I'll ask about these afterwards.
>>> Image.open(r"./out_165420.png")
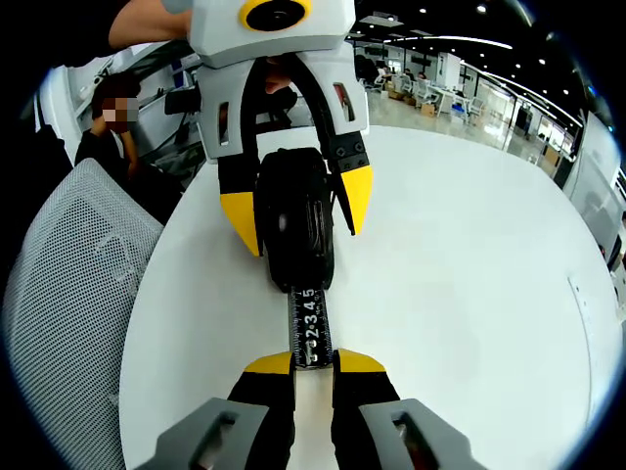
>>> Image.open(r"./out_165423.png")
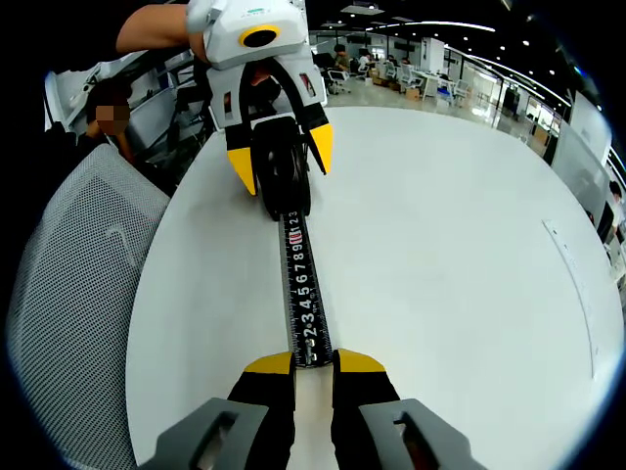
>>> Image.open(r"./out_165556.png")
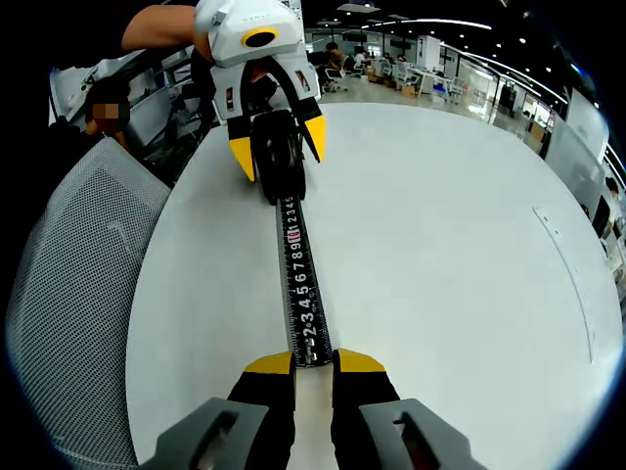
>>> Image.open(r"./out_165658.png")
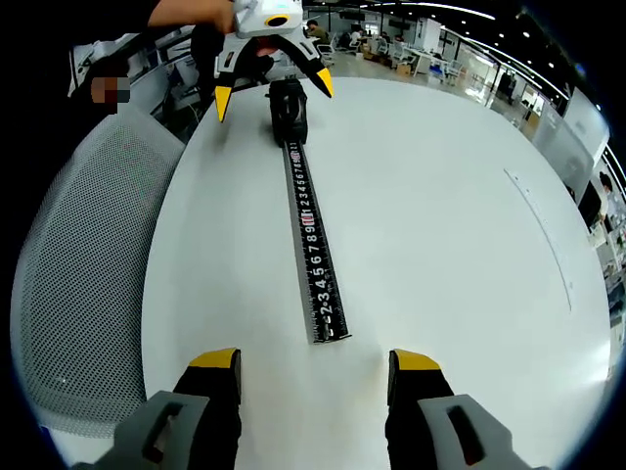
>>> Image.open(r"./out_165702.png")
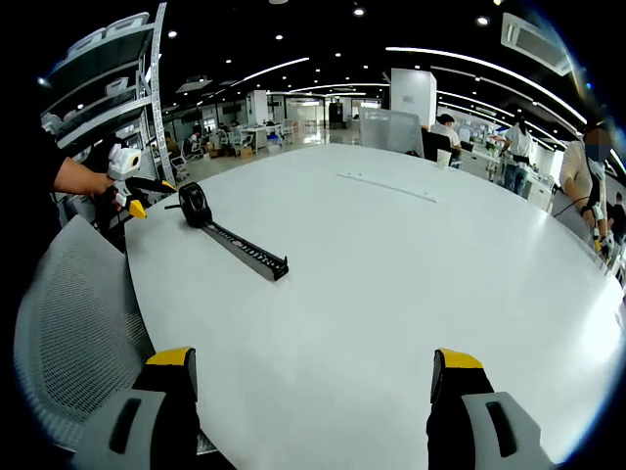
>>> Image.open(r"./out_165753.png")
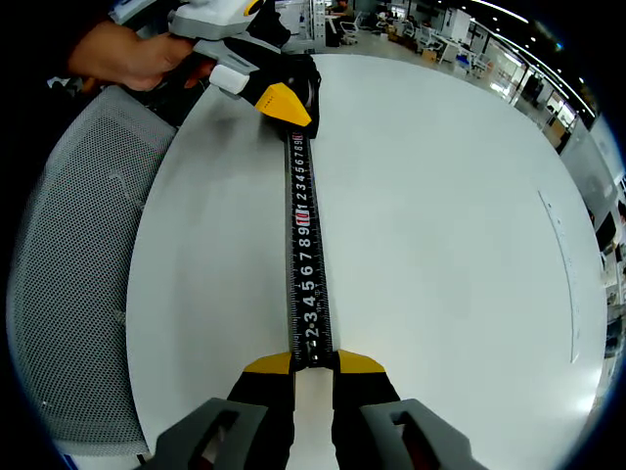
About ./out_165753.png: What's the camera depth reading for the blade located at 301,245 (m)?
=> 0.133 m
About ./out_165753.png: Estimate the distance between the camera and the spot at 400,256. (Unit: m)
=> 0.146 m
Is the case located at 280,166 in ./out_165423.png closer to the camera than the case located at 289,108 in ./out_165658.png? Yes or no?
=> yes
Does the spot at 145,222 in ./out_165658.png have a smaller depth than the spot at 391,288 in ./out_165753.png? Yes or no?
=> no
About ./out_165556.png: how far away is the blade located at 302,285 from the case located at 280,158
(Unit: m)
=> 0.123 m
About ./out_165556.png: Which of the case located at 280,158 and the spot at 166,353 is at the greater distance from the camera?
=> the case located at 280,158
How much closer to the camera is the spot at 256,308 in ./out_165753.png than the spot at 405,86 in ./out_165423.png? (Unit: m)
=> 2.679 m
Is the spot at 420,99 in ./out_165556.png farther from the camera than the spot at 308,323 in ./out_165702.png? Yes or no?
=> yes
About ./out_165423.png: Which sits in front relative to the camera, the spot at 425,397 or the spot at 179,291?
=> the spot at 425,397
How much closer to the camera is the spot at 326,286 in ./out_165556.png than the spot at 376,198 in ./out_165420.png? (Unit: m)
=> 0.062 m
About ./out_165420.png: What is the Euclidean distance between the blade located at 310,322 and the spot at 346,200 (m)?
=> 0.084 m
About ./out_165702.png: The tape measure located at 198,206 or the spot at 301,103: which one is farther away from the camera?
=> the spot at 301,103
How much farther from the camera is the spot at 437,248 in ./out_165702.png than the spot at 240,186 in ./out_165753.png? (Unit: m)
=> 0.105 m
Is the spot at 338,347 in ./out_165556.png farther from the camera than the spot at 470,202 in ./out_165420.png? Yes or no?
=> no
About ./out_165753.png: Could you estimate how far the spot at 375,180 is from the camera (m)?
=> 0.169 m
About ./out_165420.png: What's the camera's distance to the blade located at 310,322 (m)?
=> 0.126 m
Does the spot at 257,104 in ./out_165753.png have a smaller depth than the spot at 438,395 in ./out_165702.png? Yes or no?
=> no
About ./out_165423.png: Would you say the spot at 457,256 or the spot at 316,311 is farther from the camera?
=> the spot at 457,256
